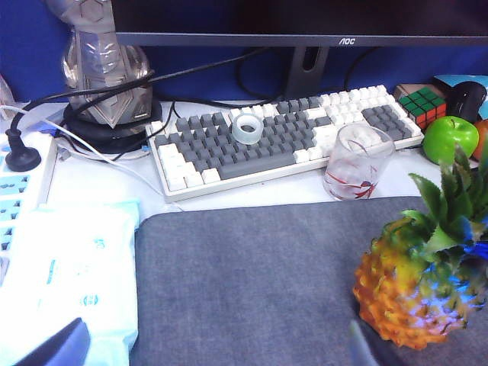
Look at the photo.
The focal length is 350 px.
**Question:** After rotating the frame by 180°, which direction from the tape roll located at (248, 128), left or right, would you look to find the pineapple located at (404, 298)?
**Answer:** left

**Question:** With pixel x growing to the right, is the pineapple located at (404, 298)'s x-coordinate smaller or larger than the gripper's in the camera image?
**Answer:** larger

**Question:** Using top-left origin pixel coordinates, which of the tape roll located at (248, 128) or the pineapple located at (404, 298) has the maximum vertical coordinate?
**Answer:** the pineapple

